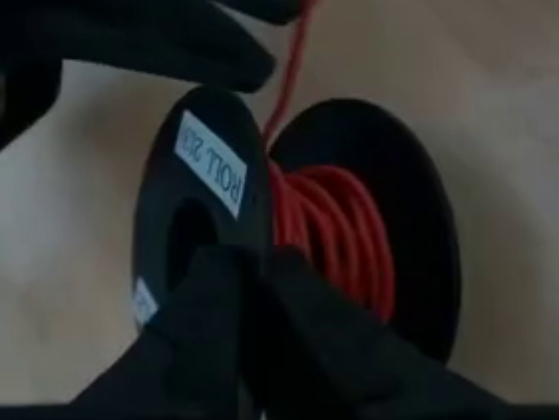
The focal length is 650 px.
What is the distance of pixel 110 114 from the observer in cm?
20.8

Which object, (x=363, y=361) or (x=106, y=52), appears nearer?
(x=363, y=361)

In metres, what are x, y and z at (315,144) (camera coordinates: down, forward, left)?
(-0.015, 0.144, -0.007)

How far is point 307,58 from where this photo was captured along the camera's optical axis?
15.9 centimetres

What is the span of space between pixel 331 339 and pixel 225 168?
0.042m

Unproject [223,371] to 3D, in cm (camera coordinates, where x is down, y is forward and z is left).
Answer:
(1.6, 6.5, 0.6)

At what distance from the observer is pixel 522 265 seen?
0.123m

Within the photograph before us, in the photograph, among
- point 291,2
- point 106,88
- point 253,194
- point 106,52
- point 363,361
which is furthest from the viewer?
point 106,88

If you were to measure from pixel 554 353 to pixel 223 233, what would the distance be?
0.059 metres

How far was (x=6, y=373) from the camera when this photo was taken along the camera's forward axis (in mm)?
223

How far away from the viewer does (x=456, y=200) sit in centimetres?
13.2

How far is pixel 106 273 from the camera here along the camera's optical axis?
19.7 centimetres

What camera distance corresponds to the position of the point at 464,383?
0.067 metres

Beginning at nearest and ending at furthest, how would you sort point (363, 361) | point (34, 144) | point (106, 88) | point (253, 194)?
1. point (363, 361)
2. point (253, 194)
3. point (106, 88)
4. point (34, 144)

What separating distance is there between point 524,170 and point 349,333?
2.56 inches

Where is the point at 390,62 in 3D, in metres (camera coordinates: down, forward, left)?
(-0.033, 0.145, -0.024)

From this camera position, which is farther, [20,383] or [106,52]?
[20,383]

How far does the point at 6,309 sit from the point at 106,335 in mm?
61

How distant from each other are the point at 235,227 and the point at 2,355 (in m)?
0.161

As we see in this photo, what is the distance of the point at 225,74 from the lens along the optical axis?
0.473 feet

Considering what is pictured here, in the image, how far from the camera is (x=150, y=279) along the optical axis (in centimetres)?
12.5

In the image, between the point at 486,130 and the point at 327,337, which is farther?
the point at 486,130
